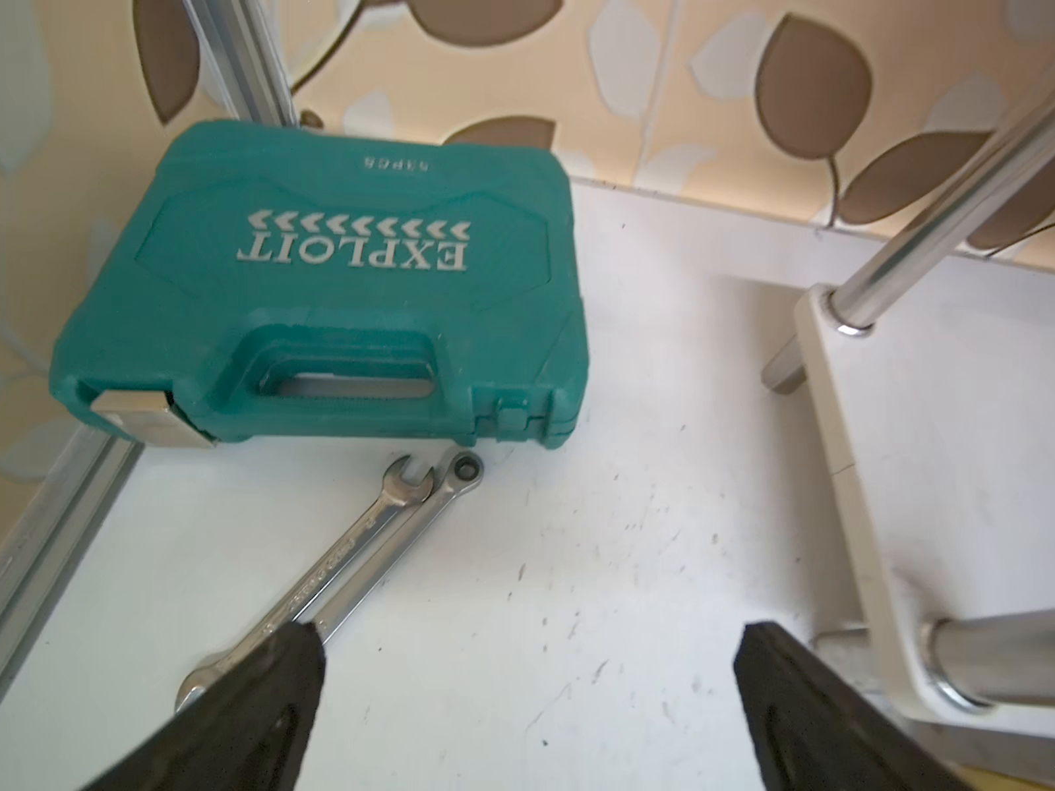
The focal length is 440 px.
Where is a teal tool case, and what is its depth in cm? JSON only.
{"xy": [326, 288], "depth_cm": 22.2}
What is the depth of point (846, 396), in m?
0.22
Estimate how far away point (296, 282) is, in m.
0.22
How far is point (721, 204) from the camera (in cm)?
40.8
